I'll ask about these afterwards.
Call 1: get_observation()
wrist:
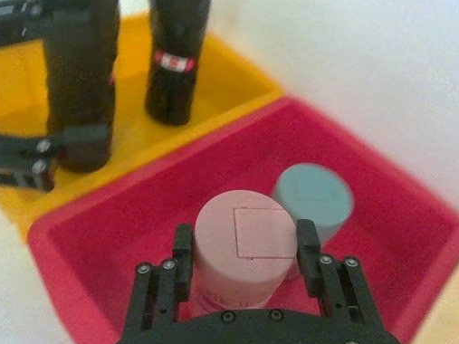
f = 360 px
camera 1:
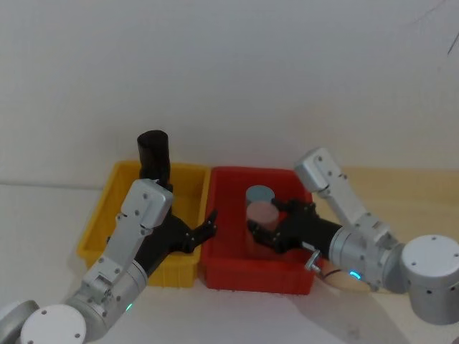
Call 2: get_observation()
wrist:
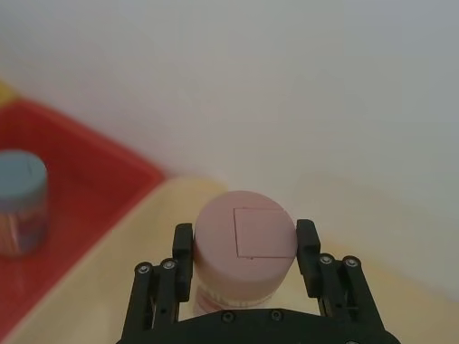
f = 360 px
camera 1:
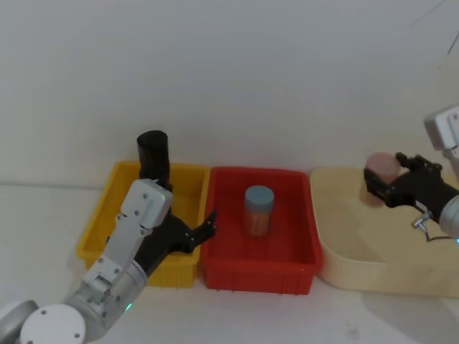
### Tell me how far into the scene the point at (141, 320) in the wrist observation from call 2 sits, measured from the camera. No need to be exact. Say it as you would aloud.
twelve centimetres

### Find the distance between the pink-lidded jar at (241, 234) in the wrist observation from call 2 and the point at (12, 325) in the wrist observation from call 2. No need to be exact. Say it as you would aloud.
fourteen centimetres

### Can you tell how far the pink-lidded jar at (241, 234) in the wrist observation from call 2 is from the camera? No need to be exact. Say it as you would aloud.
sixteen centimetres

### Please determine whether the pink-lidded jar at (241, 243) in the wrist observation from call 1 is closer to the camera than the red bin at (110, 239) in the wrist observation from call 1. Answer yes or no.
yes

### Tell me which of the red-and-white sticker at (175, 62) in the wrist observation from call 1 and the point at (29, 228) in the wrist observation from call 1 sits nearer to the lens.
the point at (29, 228) in the wrist observation from call 1

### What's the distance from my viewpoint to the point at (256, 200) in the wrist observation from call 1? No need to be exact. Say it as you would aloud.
sixteen centimetres

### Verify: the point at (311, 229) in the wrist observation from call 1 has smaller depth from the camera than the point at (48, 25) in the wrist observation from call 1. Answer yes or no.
yes

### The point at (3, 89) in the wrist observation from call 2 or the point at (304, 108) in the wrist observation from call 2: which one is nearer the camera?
the point at (304, 108) in the wrist observation from call 2

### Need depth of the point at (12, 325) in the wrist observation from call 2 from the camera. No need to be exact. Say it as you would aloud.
twenty centimetres

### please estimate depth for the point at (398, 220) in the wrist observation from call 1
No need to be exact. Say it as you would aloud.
twenty-eight centimetres

